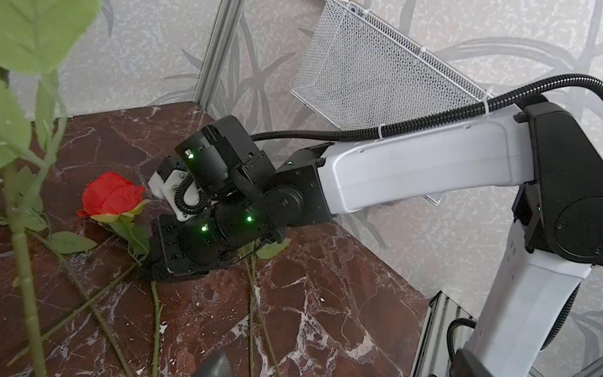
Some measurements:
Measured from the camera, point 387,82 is 63.7 cm away.
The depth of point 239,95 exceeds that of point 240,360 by 41.4 cm.
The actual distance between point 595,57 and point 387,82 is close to 33.9 cm.
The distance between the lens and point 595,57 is 48.0 cm.
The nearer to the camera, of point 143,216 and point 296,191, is point 296,191.
